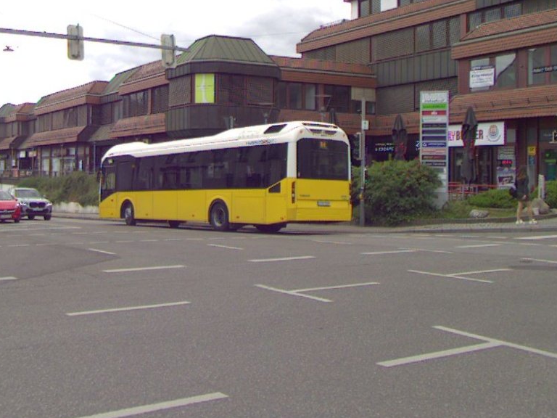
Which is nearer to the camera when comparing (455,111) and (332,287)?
(332,287)

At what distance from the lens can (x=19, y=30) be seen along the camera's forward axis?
19.0m

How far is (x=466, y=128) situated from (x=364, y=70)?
65.4ft

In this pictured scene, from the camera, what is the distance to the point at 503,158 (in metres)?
36.3

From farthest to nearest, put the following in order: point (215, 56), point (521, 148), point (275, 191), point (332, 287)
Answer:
1. point (215, 56)
2. point (521, 148)
3. point (275, 191)
4. point (332, 287)

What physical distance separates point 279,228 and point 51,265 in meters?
11.0

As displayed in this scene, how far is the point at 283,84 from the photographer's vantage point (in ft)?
152

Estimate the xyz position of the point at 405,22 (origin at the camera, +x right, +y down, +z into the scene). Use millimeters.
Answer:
(7955, -11586, 47820)

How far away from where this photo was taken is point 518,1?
41496 mm

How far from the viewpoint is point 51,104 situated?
65839 millimetres

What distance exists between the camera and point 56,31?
19616 millimetres

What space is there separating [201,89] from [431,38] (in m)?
15.7

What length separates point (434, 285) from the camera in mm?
9752

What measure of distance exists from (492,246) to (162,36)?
11769 millimetres

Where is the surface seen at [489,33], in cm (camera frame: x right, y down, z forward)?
(981, -814, 3642)

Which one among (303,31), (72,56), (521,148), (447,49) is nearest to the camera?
(72,56)

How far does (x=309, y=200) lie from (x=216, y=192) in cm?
362

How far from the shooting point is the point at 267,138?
72.5 ft

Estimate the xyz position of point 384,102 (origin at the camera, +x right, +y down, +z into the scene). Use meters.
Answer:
(6.74, -6.85, 49.54)

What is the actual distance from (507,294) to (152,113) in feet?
133

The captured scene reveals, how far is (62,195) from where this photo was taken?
168ft

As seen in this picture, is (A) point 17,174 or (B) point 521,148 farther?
(A) point 17,174

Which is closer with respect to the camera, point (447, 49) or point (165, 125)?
point (447, 49)
